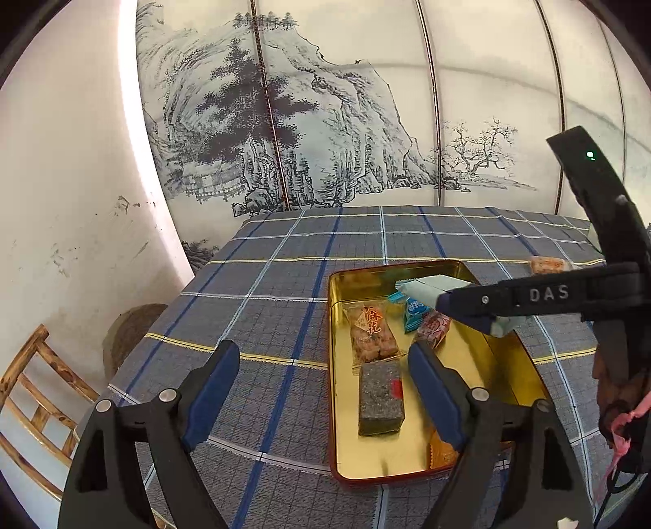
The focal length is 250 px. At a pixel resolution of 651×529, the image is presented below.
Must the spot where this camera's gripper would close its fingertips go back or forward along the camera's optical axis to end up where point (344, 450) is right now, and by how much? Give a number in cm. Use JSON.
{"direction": "forward", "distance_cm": 4.0}

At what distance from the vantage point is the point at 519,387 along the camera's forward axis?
16.2cm

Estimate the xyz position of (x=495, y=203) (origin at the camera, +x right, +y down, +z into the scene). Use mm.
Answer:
(569, -244, 663)

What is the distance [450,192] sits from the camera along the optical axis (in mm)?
695

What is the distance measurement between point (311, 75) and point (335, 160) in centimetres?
28.1

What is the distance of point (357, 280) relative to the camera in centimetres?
30.8

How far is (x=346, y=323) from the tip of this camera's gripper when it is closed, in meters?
0.169

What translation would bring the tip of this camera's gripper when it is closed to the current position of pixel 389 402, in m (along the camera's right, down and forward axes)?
(0.053, 0.065, 0.046)

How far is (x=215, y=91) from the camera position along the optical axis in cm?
56.8

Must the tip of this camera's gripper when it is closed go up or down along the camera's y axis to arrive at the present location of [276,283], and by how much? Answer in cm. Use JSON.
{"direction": "up", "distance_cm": 2.5}

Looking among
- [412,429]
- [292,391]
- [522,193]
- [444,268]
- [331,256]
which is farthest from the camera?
[522,193]

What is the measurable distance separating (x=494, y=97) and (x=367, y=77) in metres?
0.404

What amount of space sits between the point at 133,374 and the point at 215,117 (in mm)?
744

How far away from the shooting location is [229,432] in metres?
0.190

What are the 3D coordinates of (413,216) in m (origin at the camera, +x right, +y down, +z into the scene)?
(0.213, -0.144, 0.560)

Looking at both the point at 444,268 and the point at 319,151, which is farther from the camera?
the point at 319,151

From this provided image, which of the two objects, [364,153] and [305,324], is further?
[364,153]

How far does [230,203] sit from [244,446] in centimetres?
78.4

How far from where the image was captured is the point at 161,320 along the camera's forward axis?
0.344 m

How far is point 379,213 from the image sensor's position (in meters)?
0.595

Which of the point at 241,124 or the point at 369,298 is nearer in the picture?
the point at 369,298

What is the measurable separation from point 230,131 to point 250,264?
1.641 feet

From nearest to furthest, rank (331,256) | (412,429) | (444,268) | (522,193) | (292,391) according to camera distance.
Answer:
(412,429), (292,391), (444,268), (331,256), (522,193)

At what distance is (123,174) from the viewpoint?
2.131 ft

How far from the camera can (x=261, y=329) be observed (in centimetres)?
30.7

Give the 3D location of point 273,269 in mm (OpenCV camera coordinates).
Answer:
(-88, -13, 429)

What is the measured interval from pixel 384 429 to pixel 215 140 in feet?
2.795
